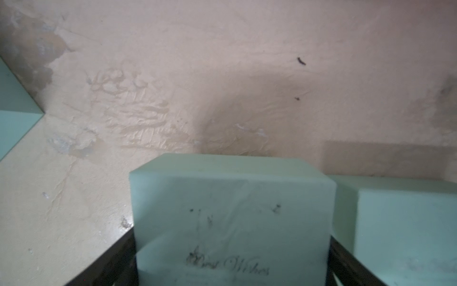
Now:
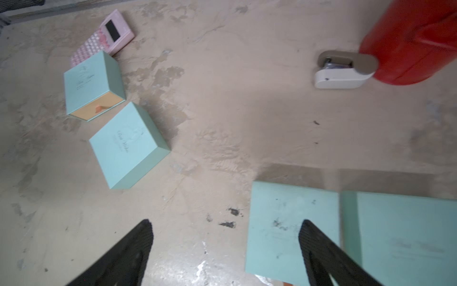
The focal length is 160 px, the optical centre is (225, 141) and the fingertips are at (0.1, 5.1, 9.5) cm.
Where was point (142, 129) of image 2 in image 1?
out of view
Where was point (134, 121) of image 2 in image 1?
out of view
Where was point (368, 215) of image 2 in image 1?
[368, 225]
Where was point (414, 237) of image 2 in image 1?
[432, 255]
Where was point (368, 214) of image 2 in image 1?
[369, 222]
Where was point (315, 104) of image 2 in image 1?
[302, 25]
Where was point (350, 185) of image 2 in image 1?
[339, 166]
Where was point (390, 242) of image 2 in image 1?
[396, 264]
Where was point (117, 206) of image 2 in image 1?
out of view
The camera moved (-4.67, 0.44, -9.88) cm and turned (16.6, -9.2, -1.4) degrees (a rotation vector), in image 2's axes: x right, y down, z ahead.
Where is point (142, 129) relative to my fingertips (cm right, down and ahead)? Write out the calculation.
Same point in image 1: out of view, so can't triangulate
Estimated depth ≈ 24.7 cm
Right of the camera ≈ -12.8 cm
Down from the camera ≈ -1.7 cm
Offset = (right, down, depth) − fingertips = (-12.8, -1.7, 24.7) − (0.1, 5.1, 9.5) = (-12.9, -6.8, 15.2) cm
Would closing now pinch that exact spot? no
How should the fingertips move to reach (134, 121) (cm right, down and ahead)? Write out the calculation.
Same point in image 1: out of view, so can't triangulate
Estimated depth ≈ 25.3 cm
Right of the camera ≈ -14.4 cm
Down from the camera ≈ -2.9 cm
Offset = (right, down, depth) − fingertips = (-14.4, -2.9, 25.3) − (0.1, 5.1, 9.5) = (-14.5, -8.0, 15.8) cm
Would closing now pinch that exact spot? no
